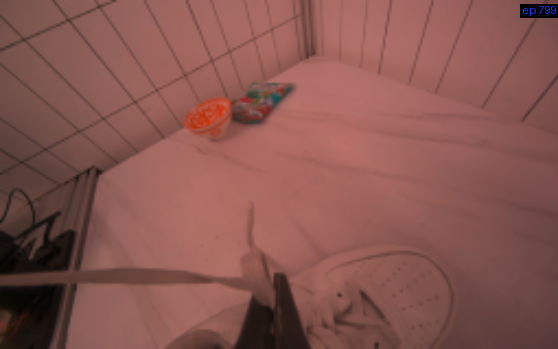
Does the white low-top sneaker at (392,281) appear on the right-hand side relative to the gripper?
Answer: yes
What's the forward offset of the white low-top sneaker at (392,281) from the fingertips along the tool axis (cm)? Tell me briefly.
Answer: Around 4.9 centimeters forward.
